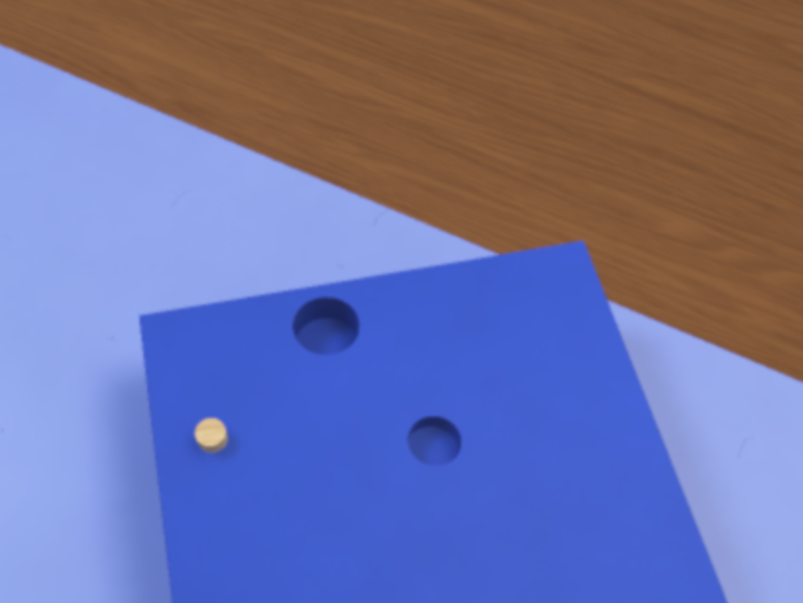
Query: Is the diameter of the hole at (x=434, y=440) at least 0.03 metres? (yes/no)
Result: No.
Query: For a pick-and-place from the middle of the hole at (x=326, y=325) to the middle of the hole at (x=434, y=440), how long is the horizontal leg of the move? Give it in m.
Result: 0.07 metres.
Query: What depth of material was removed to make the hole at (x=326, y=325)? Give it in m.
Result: 0.02 metres.
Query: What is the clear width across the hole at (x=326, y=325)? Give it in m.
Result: 0.03 metres.
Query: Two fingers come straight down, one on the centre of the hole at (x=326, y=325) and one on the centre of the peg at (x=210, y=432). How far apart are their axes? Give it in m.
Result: 0.07 metres.
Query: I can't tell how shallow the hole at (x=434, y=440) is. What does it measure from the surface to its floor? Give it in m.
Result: 0.01 metres.
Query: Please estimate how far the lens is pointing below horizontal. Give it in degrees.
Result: 58 deg.
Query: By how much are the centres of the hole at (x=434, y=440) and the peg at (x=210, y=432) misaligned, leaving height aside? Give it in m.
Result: 0.09 metres.
